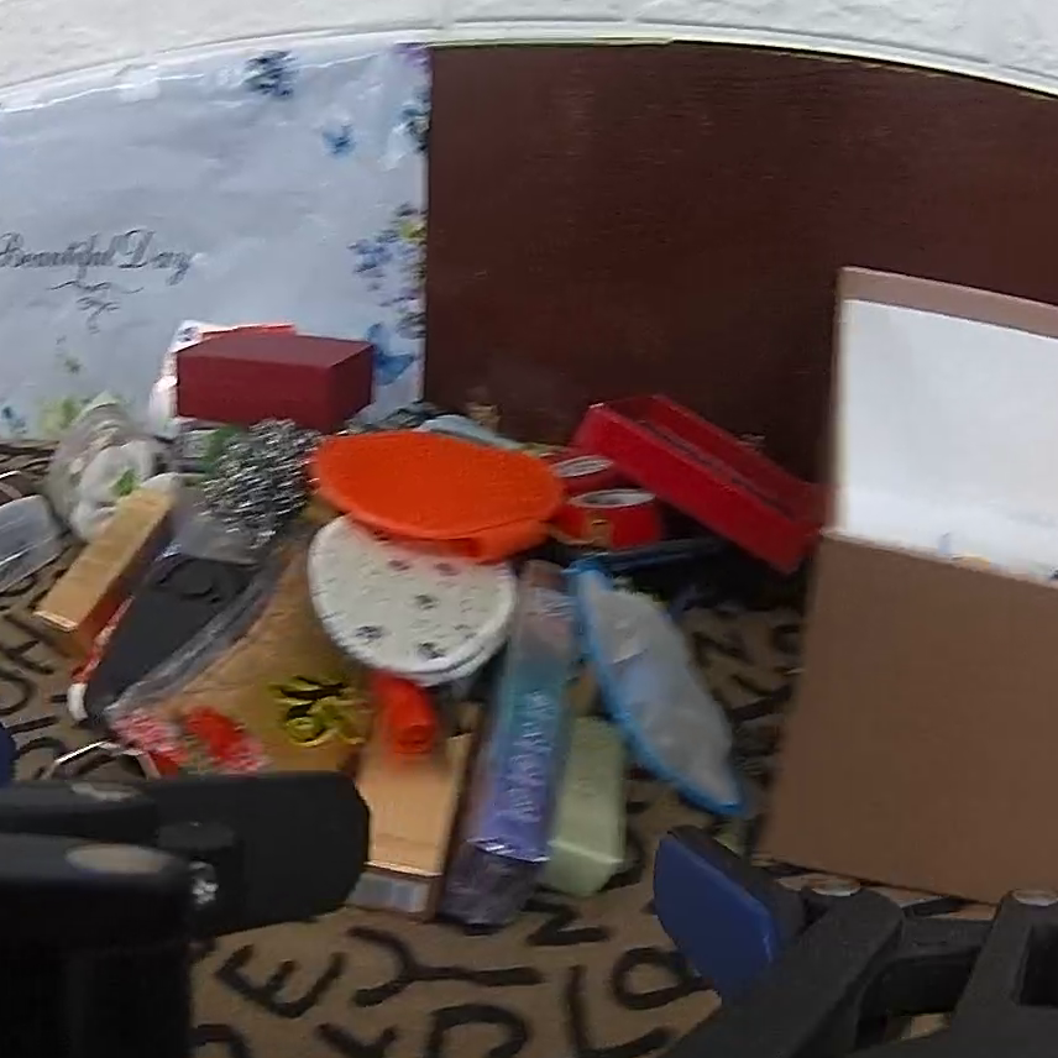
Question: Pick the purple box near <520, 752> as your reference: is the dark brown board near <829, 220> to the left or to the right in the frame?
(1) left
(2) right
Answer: 2

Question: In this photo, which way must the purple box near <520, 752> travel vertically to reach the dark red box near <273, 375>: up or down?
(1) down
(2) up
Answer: 2

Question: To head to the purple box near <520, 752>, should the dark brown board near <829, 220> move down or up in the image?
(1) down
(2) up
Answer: 1

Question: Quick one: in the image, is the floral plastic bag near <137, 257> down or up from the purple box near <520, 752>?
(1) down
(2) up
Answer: 2

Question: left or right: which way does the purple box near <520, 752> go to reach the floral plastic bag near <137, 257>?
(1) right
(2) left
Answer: 2

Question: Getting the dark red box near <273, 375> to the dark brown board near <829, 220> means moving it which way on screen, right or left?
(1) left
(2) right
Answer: 2

